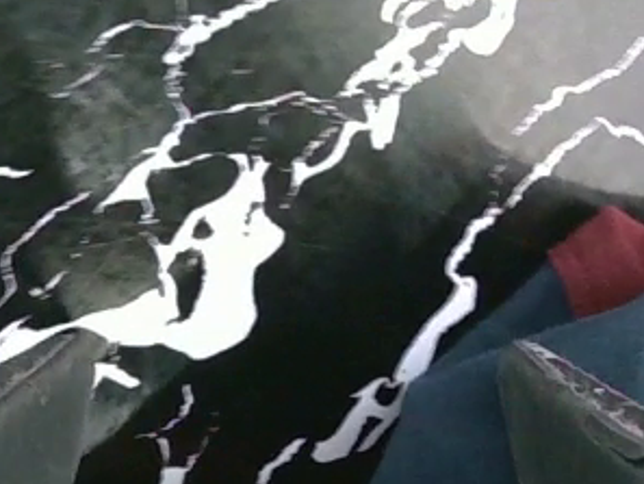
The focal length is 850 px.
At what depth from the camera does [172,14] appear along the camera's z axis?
141mm

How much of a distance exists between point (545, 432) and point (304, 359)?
63 millimetres

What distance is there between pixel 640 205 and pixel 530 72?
0.05 m

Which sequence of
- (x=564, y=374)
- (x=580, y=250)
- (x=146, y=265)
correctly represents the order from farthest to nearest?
(x=580, y=250) > (x=146, y=265) > (x=564, y=374)

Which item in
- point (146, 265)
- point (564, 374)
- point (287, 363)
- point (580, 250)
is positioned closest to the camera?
point (564, 374)

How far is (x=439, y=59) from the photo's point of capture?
0.554 ft

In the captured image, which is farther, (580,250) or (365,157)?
(580,250)

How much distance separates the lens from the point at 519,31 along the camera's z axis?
17.6 centimetres

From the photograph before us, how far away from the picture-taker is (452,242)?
184 mm

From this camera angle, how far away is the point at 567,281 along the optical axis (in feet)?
0.62

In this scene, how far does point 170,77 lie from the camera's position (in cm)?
14.4

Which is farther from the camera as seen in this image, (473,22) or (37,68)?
(473,22)

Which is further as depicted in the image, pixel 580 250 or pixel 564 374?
pixel 580 250

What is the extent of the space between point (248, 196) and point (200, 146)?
0.01 m

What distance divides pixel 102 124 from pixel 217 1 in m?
0.03

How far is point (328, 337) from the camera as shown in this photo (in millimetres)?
176

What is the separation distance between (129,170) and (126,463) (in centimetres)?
5.8

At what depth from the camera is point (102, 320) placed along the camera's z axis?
0.497ft

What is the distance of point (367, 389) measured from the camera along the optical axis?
18.5 cm

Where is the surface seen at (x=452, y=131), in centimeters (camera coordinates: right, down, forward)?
(2.7, -2.3, 17.5)

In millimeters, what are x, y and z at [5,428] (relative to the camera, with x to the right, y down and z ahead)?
(-41, 24, 108)

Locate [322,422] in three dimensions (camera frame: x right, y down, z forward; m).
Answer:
(0.000, 0.039, 0.182)
